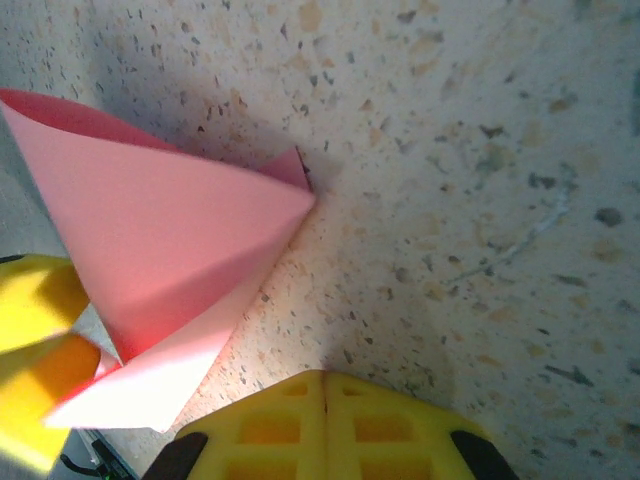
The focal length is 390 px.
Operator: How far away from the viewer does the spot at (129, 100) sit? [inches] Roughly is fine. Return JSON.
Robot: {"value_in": 4}
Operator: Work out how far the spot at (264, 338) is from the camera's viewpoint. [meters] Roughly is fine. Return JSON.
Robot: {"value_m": 0.11}
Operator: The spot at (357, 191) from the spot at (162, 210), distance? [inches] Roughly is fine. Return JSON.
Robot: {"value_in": 2}
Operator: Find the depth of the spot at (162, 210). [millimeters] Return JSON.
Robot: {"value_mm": 86}
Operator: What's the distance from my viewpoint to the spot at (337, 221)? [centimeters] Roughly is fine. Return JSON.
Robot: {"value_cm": 7}
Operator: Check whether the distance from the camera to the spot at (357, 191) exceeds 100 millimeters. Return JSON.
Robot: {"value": false}
